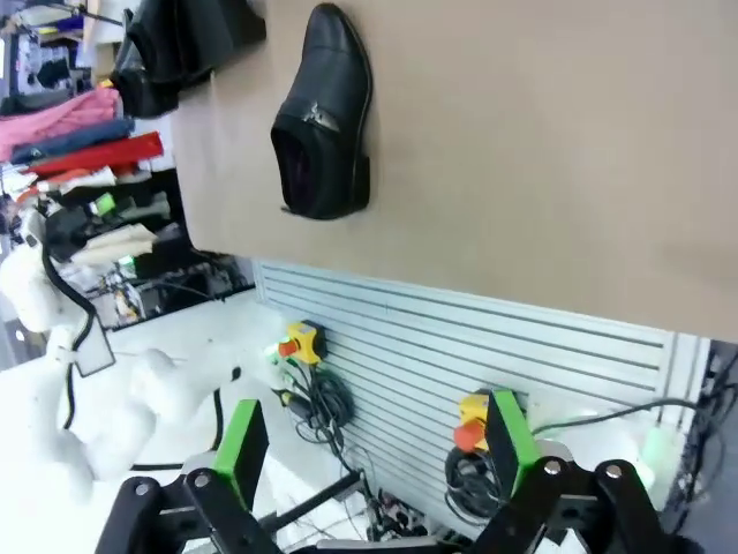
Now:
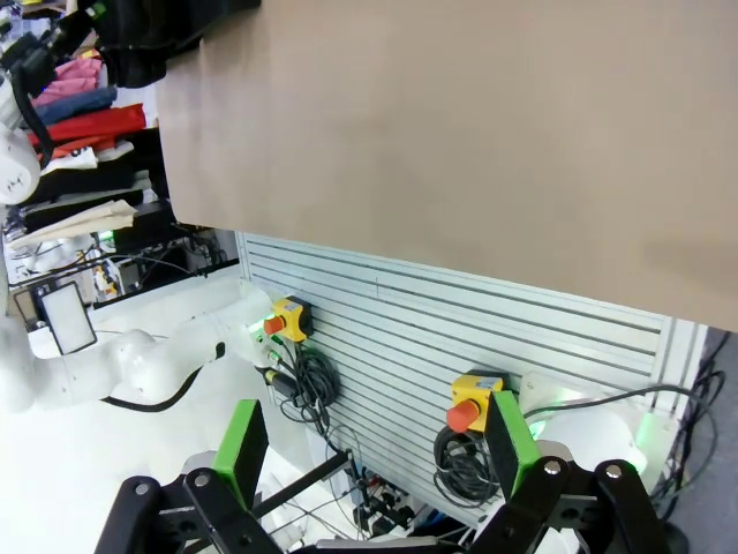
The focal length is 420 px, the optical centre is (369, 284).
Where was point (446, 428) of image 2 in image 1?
[456, 448]
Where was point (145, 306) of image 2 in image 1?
[164, 329]
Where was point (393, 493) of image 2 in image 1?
[407, 513]
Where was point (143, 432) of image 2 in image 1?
[161, 453]
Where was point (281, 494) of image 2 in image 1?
[295, 511]
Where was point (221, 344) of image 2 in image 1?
[238, 366]
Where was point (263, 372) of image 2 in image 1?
[279, 394]
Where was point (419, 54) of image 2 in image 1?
[414, 84]
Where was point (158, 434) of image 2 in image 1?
[176, 455]
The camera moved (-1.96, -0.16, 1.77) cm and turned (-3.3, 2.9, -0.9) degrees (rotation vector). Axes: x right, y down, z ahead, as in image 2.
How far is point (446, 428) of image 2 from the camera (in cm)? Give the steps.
Same point in image 1: (456, 448)
Lens distortion: too large to triangulate
Depth ≈ 70.6 cm
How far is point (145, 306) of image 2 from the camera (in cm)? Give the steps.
Same point in image 1: (164, 329)
Lens distortion: too large to triangulate
Depth ≈ 113.5 cm
